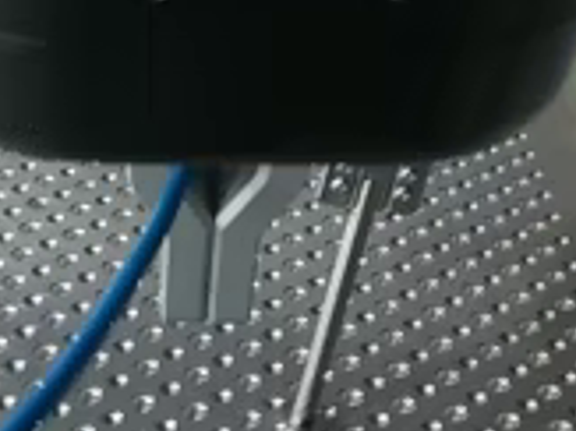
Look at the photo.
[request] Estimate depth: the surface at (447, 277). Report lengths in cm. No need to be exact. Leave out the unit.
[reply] 50
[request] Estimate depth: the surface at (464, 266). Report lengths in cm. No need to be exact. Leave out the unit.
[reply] 51
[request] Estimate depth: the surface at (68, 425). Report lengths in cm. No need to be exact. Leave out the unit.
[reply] 38
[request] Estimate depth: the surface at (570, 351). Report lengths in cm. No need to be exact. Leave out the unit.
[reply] 47
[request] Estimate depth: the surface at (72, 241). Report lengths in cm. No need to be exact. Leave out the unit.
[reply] 47
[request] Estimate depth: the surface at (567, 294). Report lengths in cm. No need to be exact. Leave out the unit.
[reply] 51
